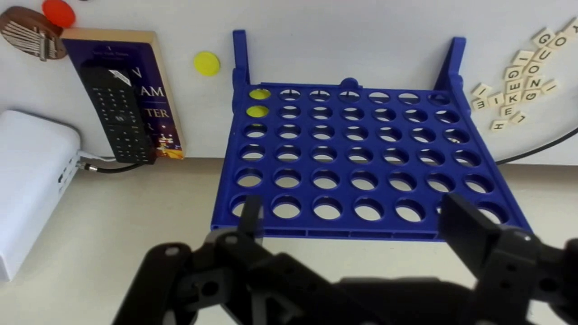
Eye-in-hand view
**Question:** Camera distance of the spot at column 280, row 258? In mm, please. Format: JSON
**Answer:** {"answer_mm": 97}

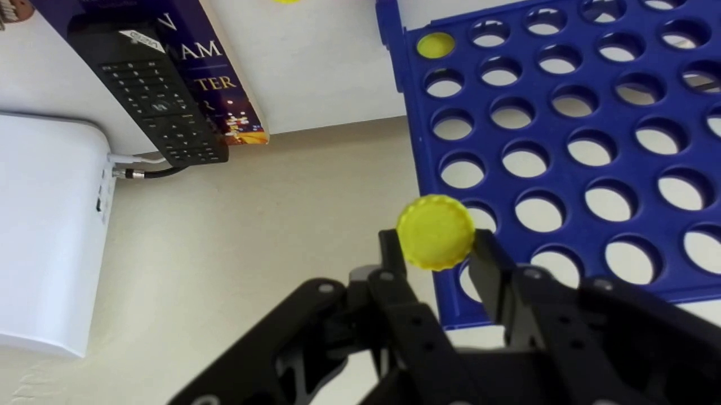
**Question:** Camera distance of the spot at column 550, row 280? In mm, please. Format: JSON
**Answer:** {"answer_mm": 124}

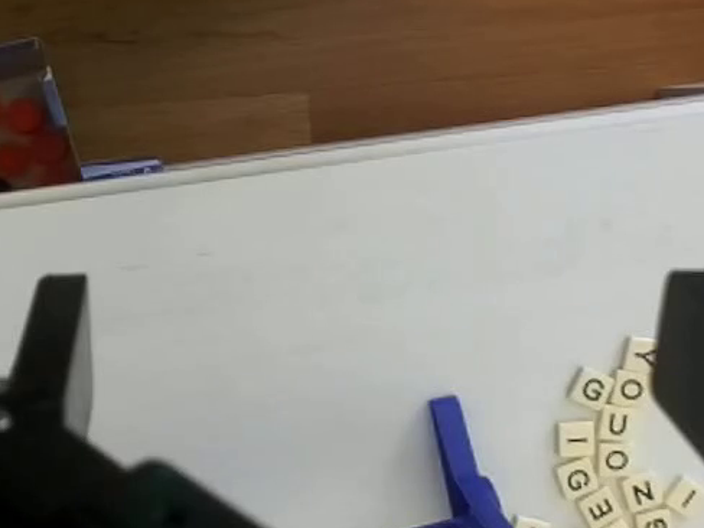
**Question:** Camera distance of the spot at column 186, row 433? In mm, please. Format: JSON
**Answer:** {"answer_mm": 552}

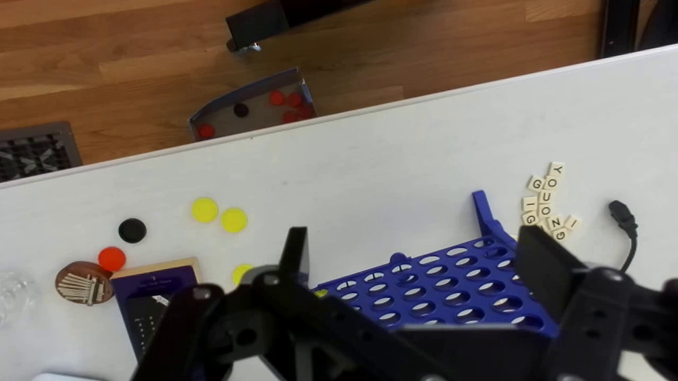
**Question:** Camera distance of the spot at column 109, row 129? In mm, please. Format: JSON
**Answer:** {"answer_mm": 1108}

